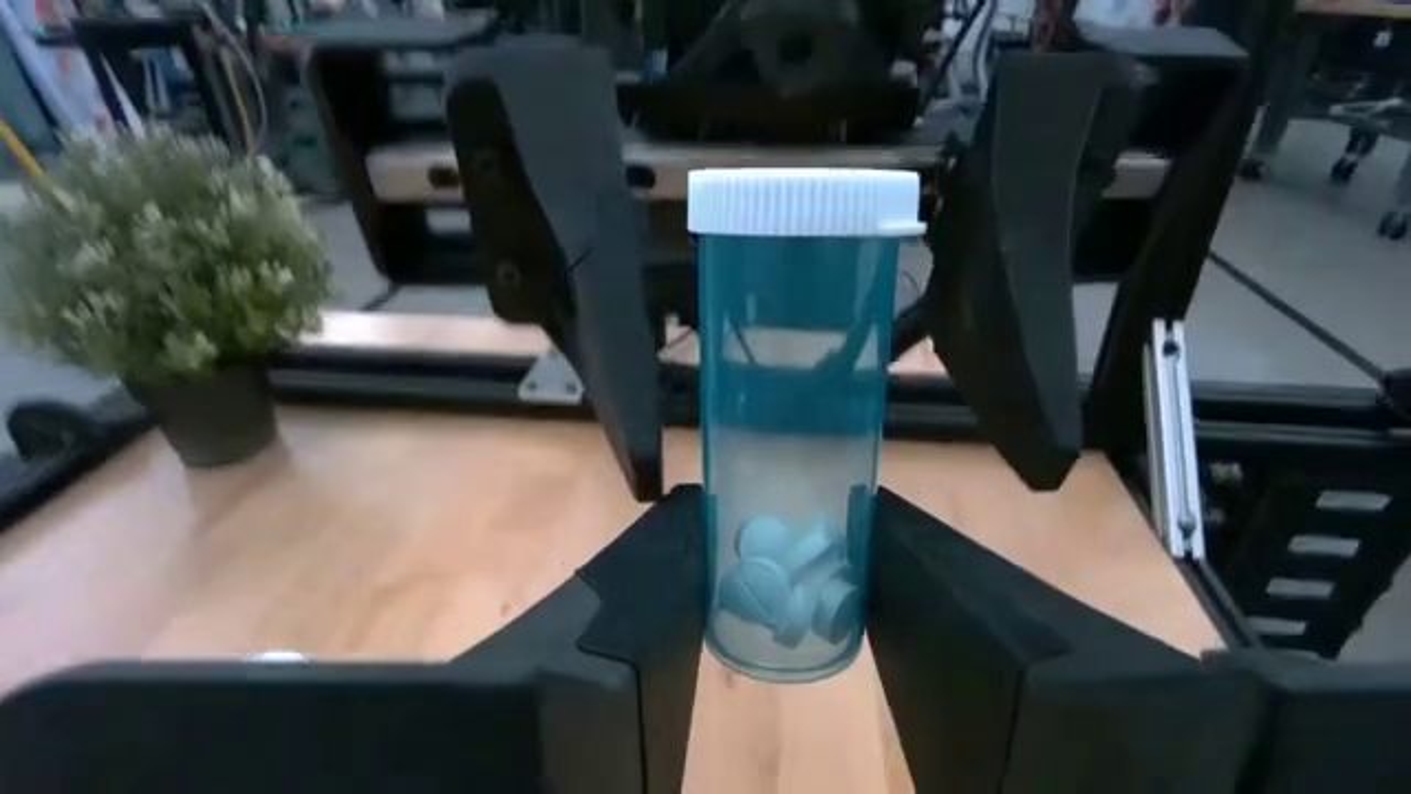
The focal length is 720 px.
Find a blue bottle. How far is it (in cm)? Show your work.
Position in the image: (799, 420)
Opposite edges: (806, 170), (806, 682)
Span in the image = 682 - 170 = 512 px
True span ~ 6.1 cm
Depth = focal length * true span / span in the image = 720 * 6.1 / 512 = 8.6 cm
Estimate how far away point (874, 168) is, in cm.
14.9
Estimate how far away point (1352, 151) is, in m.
4.27
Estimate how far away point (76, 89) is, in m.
3.85
